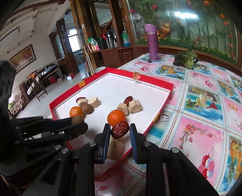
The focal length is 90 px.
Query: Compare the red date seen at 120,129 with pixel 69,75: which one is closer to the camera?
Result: The red date seen at 120,129, it seems.
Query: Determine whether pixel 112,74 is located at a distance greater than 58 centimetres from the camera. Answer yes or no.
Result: No.
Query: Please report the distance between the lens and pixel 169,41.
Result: Roughly 96.7 centimetres from the viewpoint.
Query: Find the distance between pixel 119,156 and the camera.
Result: Approximately 12.0 centimetres.
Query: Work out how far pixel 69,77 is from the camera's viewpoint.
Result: It's 289.3 centimetres away.
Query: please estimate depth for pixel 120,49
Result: That's 133.4 centimetres.
